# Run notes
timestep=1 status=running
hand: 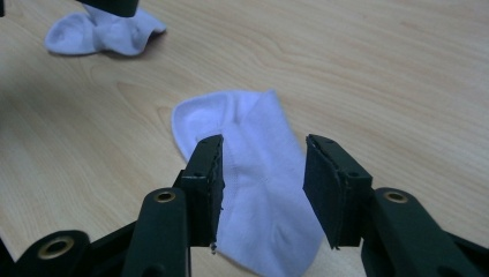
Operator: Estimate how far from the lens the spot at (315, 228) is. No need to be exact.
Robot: roughly 14 cm
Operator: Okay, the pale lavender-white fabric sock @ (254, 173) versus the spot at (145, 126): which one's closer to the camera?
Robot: the pale lavender-white fabric sock @ (254, 173)
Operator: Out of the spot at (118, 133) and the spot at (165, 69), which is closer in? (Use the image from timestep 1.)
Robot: the spot at (118, 133)
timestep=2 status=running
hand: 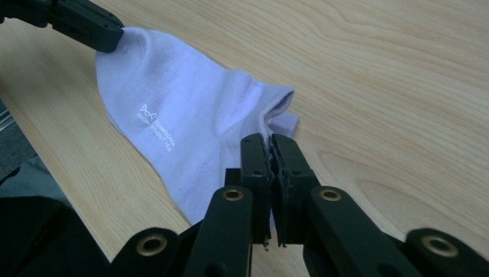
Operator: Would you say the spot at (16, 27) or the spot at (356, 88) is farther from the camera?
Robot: the spot at (16, 27)
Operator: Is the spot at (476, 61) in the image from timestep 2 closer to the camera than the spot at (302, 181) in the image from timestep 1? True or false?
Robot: false
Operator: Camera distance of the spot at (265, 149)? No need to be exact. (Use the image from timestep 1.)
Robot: roughly 17 cm
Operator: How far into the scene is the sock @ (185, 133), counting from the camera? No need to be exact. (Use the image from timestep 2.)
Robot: roughly 17 cm
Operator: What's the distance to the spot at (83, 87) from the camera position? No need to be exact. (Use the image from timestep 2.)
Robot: roughly 22 cm
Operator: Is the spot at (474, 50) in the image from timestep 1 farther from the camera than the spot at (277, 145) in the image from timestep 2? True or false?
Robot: true
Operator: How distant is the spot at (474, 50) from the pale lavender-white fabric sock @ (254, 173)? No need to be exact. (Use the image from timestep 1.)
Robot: roughly 23 cm
